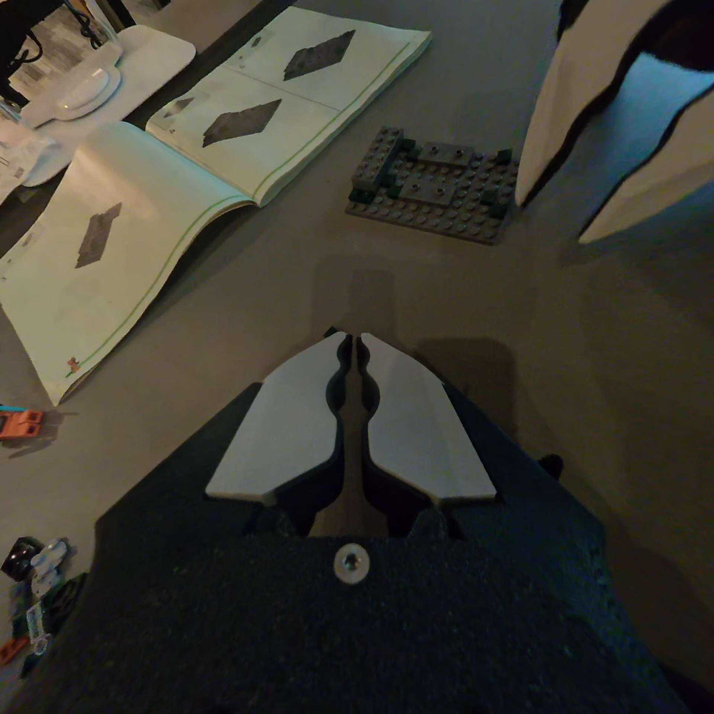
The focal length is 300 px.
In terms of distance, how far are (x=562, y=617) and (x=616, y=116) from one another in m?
0.27

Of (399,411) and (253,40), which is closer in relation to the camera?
(399,411)

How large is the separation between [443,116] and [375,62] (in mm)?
88

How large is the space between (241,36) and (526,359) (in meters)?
0.42

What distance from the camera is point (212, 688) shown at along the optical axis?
3.7cm

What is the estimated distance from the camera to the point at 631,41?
9.8cm

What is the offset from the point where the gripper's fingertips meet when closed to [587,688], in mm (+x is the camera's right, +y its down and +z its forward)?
(30, 51, -106)

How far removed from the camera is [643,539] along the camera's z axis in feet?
0.38

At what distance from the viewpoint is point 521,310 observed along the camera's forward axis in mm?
156

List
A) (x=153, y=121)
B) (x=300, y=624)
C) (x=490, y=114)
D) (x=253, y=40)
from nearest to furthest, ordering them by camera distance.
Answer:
(x=300, y=624)
(x=490, y=114)
(x=153, y=121)
(x=253, y=40)

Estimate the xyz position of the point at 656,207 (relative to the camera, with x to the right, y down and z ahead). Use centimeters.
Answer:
(11.0, -5.5, 11.0)

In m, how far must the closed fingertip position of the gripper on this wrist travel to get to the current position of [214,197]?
0.15

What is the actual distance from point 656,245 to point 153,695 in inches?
9.19

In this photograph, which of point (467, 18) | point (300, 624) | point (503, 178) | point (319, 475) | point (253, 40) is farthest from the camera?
point (253, 40)

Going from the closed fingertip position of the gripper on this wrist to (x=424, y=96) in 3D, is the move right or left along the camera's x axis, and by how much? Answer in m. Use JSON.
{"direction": "right", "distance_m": 0.052}

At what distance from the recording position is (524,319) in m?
0.15

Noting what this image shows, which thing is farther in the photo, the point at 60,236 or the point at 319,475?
the point at 60,236

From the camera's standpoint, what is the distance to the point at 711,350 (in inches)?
5.20

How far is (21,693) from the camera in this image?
0.130ft

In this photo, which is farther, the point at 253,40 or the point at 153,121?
the point at 253,40

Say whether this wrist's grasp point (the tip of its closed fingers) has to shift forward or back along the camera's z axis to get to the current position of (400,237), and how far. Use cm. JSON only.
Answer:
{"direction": "forward", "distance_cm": 4.3}

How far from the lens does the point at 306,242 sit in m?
0.20

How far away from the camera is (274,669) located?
0.127ft

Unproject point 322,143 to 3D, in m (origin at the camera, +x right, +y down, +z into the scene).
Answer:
(-0.026, -0.161, 0.225)

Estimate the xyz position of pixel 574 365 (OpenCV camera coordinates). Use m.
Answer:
(0.103, 0.004, 0.142)

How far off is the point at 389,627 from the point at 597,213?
154 millimetres

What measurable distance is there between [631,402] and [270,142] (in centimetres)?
28.5
